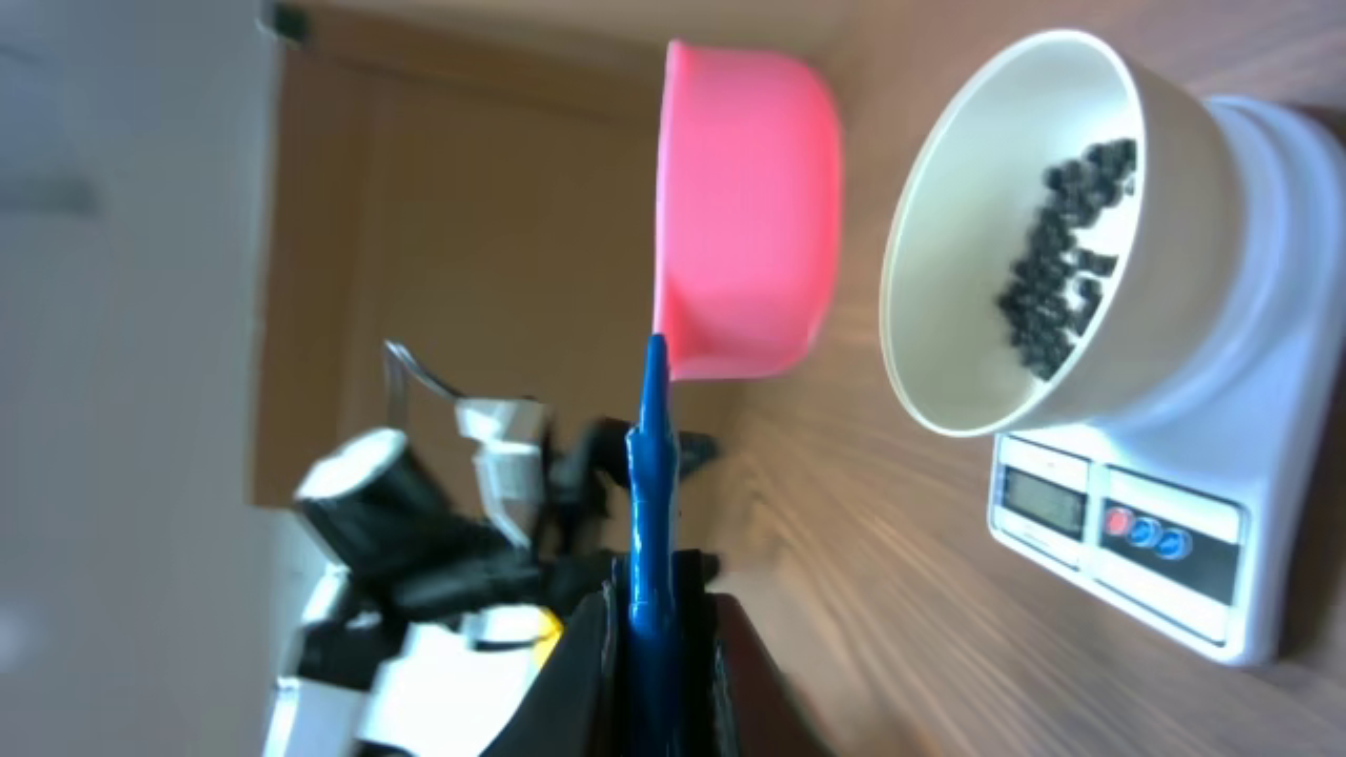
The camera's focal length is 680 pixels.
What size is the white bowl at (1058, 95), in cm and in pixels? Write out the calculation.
Physical size ~ 15.1 cm
Edge pixels: (945, 435), (1162, 79)
Apparent size = sqrt((1162 - 945)**2 + (435 - 79)**2) = 417 px
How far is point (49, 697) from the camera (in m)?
2.376
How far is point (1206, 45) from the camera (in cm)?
31.1
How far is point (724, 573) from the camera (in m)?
1.000
